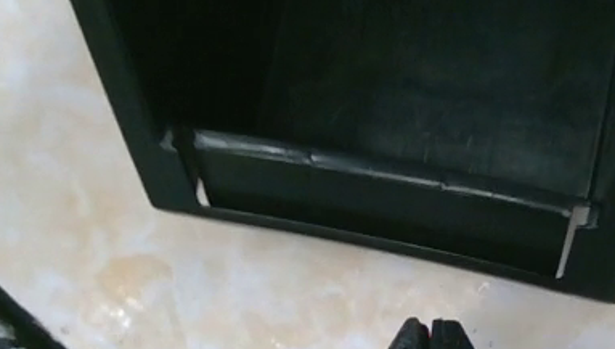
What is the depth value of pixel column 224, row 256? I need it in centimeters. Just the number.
21.4
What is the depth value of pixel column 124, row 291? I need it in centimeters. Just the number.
22.3
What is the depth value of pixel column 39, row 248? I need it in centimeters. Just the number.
23.5
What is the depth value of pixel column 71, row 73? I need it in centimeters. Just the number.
24.1
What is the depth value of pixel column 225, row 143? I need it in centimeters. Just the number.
16.9
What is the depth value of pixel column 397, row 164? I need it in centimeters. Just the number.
15.5
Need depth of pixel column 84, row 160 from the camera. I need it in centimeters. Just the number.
23.5
